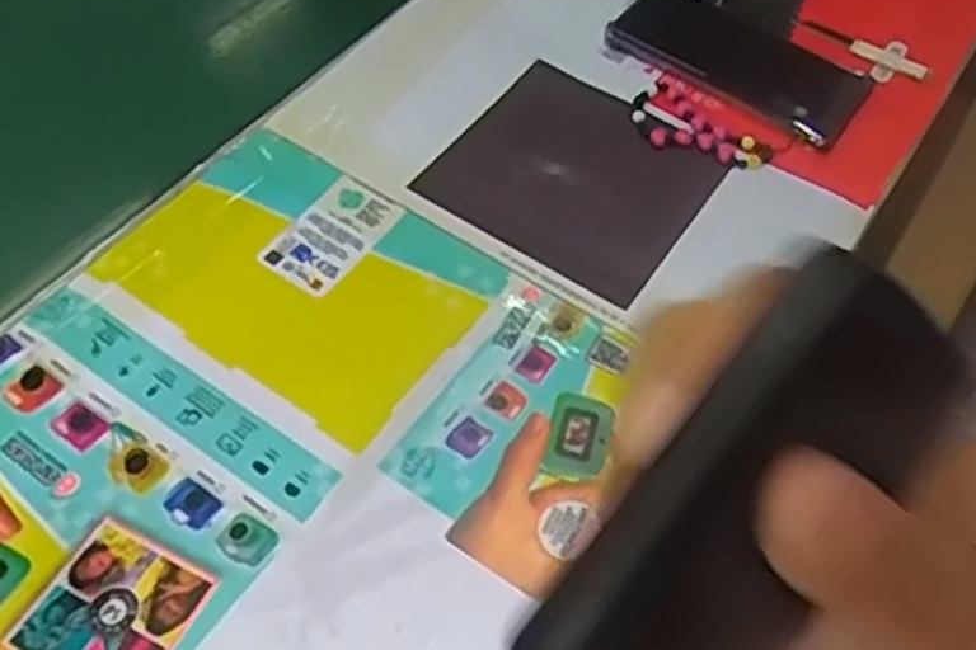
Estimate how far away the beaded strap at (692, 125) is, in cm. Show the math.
Edges: (643, 90), (755, 169)
Real size ≈ 8.4 cm
Size in the image = √((755 − 643)² + (169 − 90)²) = 137 px
Focal length ≈ 970 px
Depth = focal length × real size / size in the image = 970 × 8.4 / 137 = 59.5 cm
